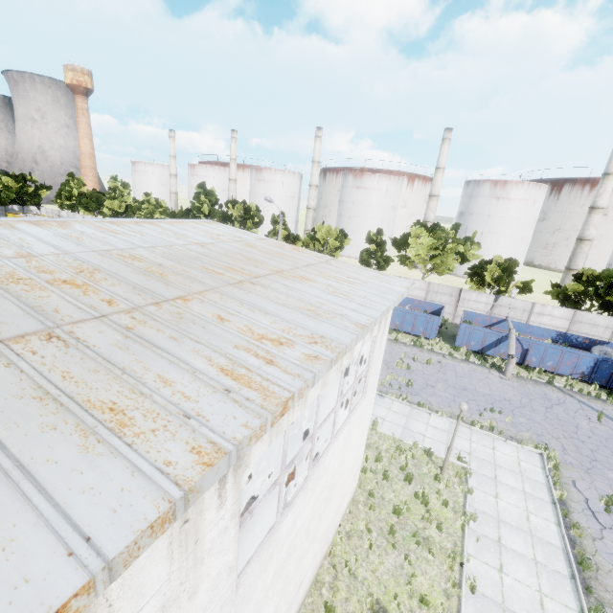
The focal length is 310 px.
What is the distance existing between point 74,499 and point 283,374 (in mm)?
2058

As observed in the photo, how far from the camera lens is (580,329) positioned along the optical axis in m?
26.9

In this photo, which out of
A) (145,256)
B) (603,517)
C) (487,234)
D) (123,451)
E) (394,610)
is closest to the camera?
(123,451)

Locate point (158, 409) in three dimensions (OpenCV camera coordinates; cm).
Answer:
(-130, 91, 270)

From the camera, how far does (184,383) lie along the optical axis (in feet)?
10.1

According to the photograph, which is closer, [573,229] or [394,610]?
[394,610]

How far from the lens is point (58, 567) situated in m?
1.58

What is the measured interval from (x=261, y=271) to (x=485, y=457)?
45.1 feet

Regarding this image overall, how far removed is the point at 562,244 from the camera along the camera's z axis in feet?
258

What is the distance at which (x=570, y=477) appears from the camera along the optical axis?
1334cm

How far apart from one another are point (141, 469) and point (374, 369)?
7590mm

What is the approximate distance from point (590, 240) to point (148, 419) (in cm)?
6521

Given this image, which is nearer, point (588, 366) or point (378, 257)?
point (588, 366)

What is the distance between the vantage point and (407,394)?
18.2 meters

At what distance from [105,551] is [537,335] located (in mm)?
32107

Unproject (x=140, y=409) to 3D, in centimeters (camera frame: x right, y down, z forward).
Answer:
(-144, 89, 265)

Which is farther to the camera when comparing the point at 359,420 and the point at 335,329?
the point at 359,420

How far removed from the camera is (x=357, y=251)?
65625 millimetres

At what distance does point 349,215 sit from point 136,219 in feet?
194

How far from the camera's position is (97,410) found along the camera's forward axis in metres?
2.55

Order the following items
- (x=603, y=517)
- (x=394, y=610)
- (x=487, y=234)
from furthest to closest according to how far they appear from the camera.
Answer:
(x=487, y=234) → (x=603, y=517) → (x=394, y=610)

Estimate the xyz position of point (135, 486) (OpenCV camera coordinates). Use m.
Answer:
(-1.14, 1.19, 2.04)

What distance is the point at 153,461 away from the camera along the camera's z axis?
2230 mm
